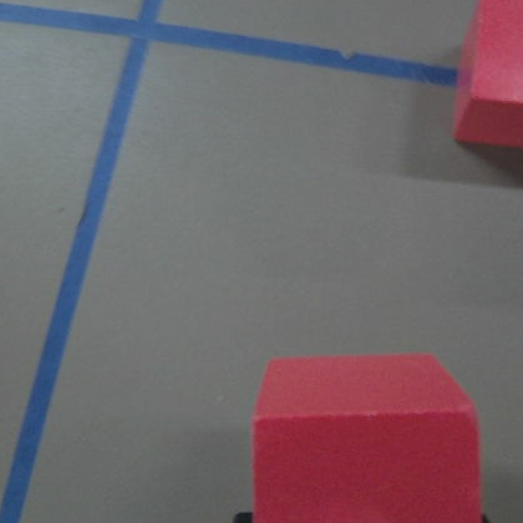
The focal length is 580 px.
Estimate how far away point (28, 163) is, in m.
0.281
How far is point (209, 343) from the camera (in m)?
0.260
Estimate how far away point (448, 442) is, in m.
0.127
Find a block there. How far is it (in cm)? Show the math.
Pixel: (365, 440)
Edge pixels: (254, 439), (477, 439)
Apparent size = 477 - 254 = 223 px
True size: about 4.9 cm
Depth = focal length * true size / apparent size = 580 * 4.9 / 223 = 12.7 cm
